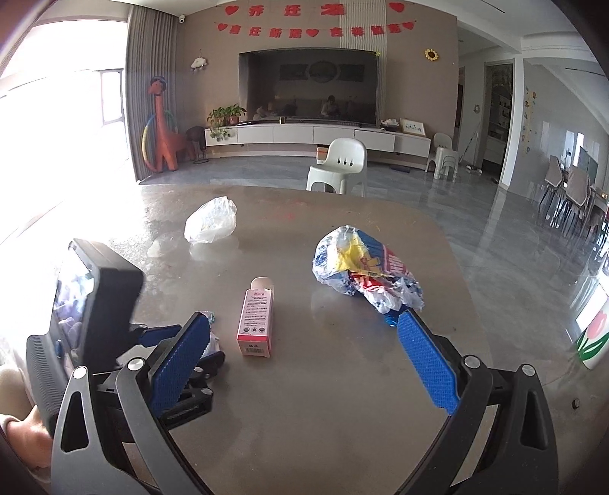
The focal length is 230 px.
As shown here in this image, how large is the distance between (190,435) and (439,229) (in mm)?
527

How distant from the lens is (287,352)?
217 millimetres

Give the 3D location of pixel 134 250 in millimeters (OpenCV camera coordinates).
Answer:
(-316, 0, 354)

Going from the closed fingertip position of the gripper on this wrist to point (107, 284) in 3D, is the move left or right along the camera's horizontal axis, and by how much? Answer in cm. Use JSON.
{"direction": "left", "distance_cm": 9.5}

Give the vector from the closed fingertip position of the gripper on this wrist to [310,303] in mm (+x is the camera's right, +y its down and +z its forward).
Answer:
(7, 27, 144)

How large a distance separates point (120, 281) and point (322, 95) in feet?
8.981

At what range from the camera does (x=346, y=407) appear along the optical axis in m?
0.168

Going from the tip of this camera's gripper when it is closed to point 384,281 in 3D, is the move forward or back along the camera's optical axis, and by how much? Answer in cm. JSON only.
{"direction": "forward", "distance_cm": 8.8}

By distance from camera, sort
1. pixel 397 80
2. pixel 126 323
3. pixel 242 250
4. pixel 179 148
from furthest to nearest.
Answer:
pixel 179 148, pixel 397 80, pixel 242 250, pixel 126 323

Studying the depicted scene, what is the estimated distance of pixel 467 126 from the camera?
307.9cm

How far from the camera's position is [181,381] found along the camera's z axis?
0.238 feet

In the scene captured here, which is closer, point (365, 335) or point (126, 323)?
point (126, 323)

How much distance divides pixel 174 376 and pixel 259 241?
324 millimetres

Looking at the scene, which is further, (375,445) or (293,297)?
(293,297)

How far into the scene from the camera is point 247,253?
14.07 inches

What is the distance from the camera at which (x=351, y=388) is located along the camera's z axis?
18.4cm

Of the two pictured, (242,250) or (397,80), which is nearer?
(242,250)

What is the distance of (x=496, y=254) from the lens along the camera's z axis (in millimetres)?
1063

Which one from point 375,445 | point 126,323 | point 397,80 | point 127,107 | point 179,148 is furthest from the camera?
point 179,148

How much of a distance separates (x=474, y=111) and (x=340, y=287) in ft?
15.493

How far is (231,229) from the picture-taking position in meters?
0.370

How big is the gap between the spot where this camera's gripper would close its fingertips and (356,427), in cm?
12.2

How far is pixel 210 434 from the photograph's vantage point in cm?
13.9

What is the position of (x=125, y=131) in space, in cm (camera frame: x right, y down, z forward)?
(-202.1, -134.3, 180.6)

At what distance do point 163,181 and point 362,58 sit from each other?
258.9cm

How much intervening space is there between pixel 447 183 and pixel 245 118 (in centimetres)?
245.0

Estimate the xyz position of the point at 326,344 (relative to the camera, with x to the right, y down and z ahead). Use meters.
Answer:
(0.023, 0.096, 0.226)
